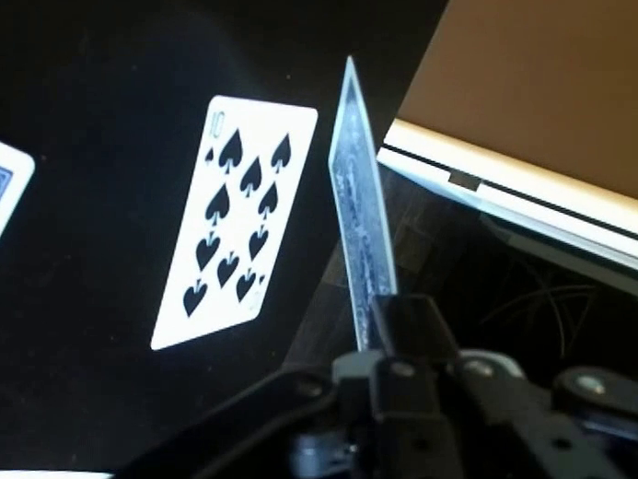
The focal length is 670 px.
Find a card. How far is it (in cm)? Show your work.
Position in the image: (255, 141)
Edge pixels: (208, 333), (264, 102)
Span in the image = sqrt((264 - 208)**2 + (333 - 102)**2) = 238 px
True span ~ 9.0 cm
Depth = focal length * true span / span in the image = 670 * 9.0 / 238 = 25.3 cm
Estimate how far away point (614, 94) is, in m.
1.721
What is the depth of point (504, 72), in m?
1.886
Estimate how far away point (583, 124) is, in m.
1.781
